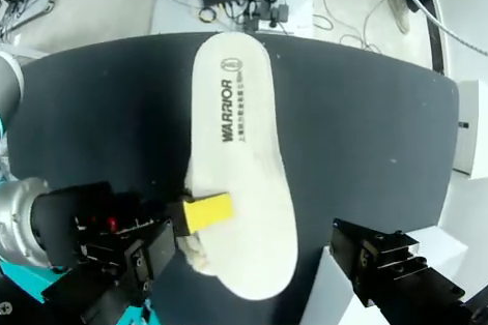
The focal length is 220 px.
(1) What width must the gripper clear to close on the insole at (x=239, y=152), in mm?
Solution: 75 mm
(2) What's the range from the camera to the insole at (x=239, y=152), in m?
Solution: 0.173 m
